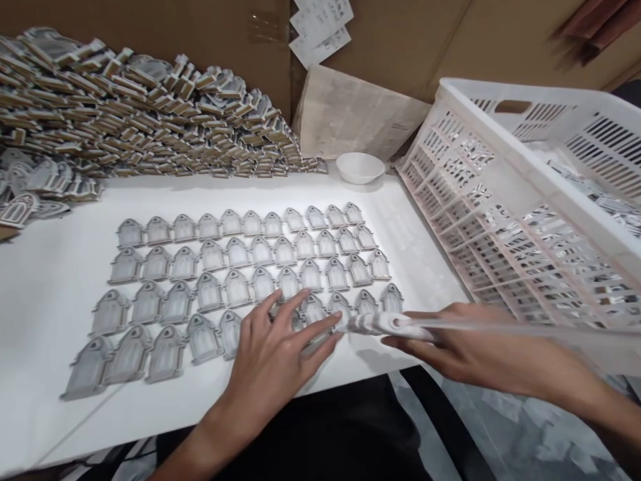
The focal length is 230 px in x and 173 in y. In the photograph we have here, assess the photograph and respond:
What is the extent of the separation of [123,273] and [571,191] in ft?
1.915

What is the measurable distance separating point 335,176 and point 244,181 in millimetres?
212

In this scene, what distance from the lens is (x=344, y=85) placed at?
0.389 meters

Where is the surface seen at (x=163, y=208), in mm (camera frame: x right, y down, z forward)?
(-288, -80, 444)

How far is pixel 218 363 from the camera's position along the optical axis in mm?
298

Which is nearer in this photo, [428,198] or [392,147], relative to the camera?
[428,198]

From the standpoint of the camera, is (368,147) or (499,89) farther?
(368,147)

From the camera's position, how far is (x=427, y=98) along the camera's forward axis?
0.433 m

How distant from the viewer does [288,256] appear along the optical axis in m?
0.400

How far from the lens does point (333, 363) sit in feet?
1.016

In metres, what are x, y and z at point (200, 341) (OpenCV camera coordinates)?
(-0.155, 0.175, 0.312)

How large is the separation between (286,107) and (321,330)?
540mm

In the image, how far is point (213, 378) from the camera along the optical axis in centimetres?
29.0

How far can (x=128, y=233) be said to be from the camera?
16.02 inches

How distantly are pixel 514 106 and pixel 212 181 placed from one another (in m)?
0.658

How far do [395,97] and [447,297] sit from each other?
0.496m

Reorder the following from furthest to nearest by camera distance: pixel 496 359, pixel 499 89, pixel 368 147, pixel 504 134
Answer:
pixel 368 147 > pixel 499 89 > pixel 504 134 > pixel 496 359

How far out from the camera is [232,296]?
351mm

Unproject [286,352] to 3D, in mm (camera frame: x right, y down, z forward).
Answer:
(-36, 166, 259)

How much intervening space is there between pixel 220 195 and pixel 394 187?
15.59 inches

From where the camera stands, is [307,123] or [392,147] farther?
[392,147]

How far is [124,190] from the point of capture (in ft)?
1.544

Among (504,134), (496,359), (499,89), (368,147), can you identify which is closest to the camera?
(496,359)
